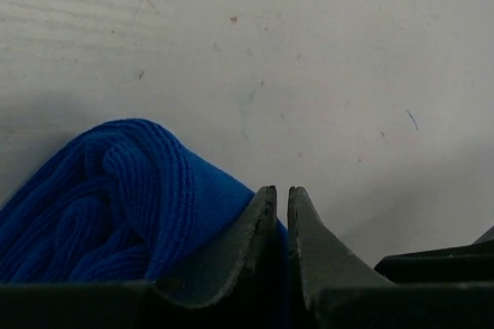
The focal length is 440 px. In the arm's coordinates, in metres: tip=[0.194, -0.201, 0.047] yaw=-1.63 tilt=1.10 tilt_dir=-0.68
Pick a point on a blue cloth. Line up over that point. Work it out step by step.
Blue cloth: pixel (124, 201)
Spot straight below the gripper: (207, 179)
Offset right in the image ≈ -0.051 m
Offset up in the image ≈ 0.003 m
Image right, in the arm's axes = (cos(yaw), sin(yaw)) = (cos(-1.63), sin(-1.63)) = (-0.059, -0.998)
Image up, in the arm's axes = (-sin(yaw), cos(yaw)) = (0.998, -0.059)
Move = offset right × image right + offset up × image up = -0.051 × (-0.059, -0.998) + 0.003 × (0.998, -0.059) = (0.006, 0.051) m
Goal = tip + move = (0.194, -0.201) + (0.006, 0.051) = (0.200, -0.150) m
Distance to move = √(0.006² + 0.051²) = 0.051 m
Lined up already (within 0.02 m)? 0.051 ≥ 0.02, so no
